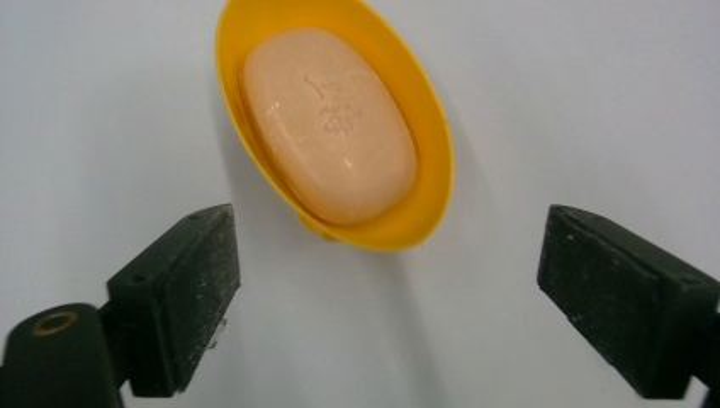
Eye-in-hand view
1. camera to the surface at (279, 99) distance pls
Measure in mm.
156 mm
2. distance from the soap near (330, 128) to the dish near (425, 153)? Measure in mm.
52 mm
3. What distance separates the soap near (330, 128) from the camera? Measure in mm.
154 mm
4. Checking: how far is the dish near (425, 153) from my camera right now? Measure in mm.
180 mm
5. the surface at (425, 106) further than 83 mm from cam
Yes
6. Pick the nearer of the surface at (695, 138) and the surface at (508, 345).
The surface at (508, 345)
